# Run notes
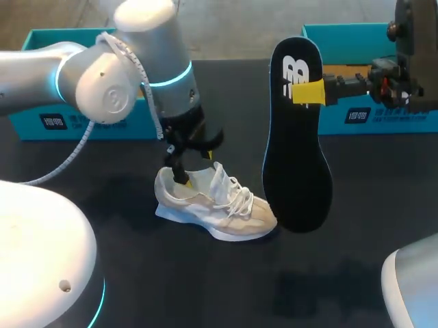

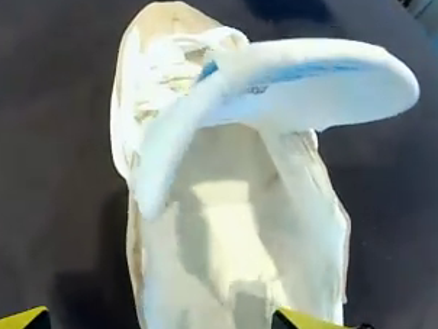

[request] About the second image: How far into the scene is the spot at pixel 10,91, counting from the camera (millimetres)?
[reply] 209 millimeters
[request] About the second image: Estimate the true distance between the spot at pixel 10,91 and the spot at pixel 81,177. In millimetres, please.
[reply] 105 millimeters
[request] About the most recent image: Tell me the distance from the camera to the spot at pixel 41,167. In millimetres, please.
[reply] 196 millimeters
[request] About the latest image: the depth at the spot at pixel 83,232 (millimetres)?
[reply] 188 millimeters
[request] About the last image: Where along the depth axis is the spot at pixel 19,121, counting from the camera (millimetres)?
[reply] 203 millimeters
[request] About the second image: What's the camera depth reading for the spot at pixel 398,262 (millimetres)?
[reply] 224 millimeters
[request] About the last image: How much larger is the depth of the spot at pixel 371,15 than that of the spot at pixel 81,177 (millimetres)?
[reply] 113 millimeters
